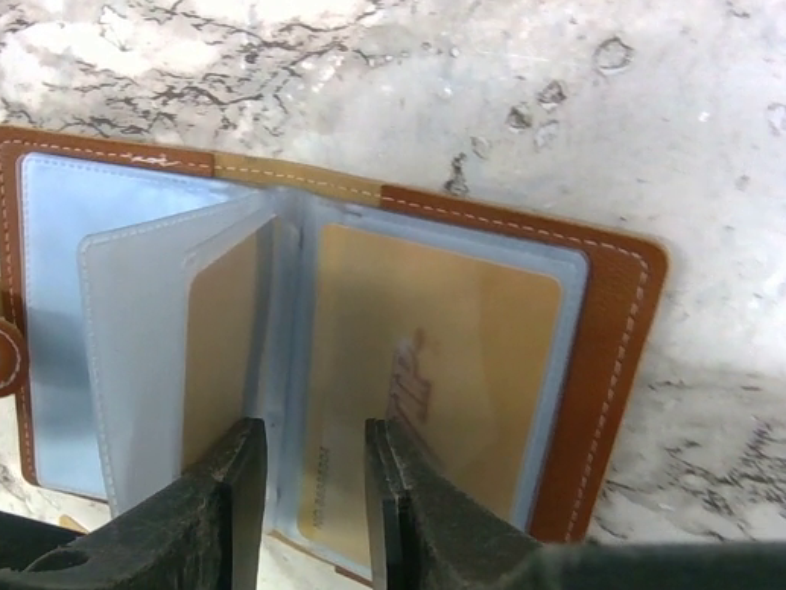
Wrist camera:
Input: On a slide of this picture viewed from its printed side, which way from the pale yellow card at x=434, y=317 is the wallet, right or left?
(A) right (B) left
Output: B
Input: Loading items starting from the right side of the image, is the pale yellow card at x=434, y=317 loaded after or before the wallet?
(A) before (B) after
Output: A
